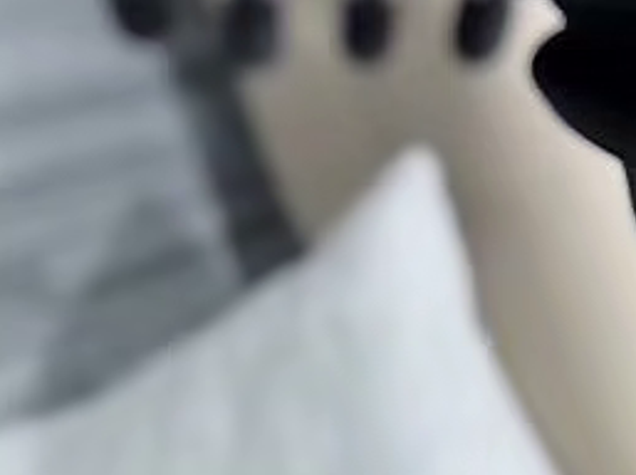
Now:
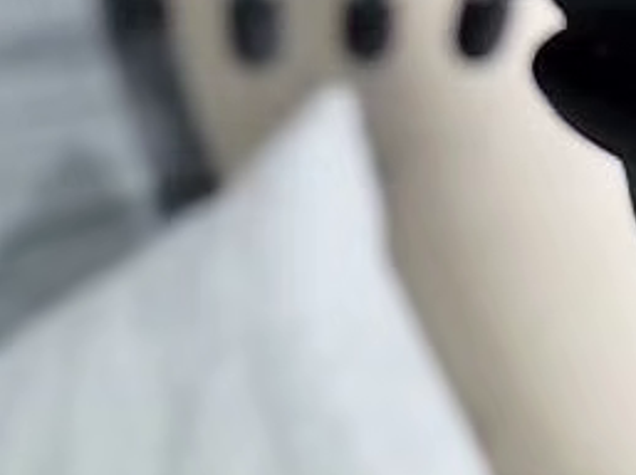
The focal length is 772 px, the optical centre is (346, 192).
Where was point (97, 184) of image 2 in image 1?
[169, 229]
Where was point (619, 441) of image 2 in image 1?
out of view
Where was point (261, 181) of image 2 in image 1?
[347, 244]
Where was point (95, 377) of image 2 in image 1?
[189, 437]
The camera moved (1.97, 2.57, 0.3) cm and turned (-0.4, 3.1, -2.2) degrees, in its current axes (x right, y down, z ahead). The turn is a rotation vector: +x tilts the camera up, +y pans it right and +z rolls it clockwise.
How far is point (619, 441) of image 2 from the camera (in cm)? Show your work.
Match in image 1: out of view, so can't triangulate
Depth ≈ 35.6 cm
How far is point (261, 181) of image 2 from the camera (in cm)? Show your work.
Match in image 1: (347, 244)
Lens distortion: small
Corrected for the turn = (347, 244) rotated by (0.4, -3.1, 2.2) degrees = (303, 238)
Disparity in y = 238 - 181 = 57 px
Pixels from centre = 238 - 192 = 46 px
Depth = (focal length · move down - pixels from centre · move ahead) / disparity = (772 · 2.57 - 46 · 0.3) / 57 = (1984.04 - 13.8) / 57 = 1970.24 / 57 = 34.6 cm
